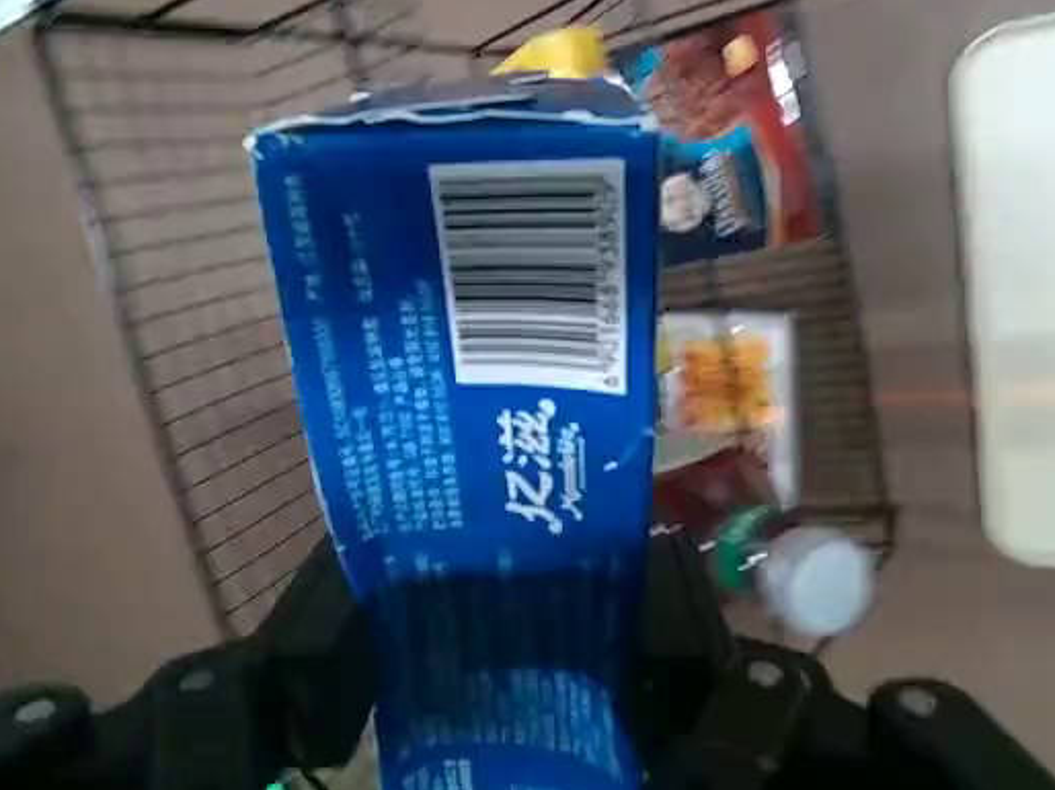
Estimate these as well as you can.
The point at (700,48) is 0.063 m above the table.
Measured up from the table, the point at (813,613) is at 0.331 m.
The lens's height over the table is 0.614 m.
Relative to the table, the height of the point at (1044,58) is 0.000 m.
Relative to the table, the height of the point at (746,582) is 0.319 m.
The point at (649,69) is 0.062 m above the table.
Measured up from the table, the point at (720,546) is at 0.306 m.
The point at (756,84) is 0.063 m above the table.
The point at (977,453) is 0.000 m above the table.
